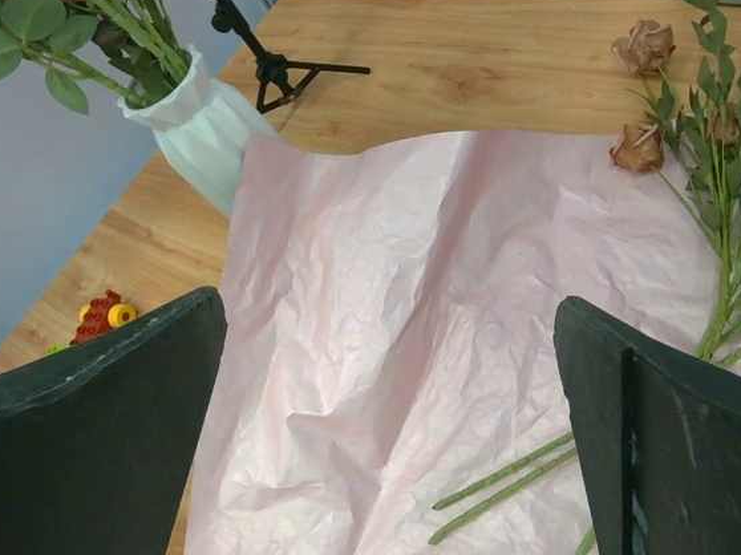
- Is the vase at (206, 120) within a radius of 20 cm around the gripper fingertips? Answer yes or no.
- no
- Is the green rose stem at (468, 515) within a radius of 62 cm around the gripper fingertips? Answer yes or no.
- yes
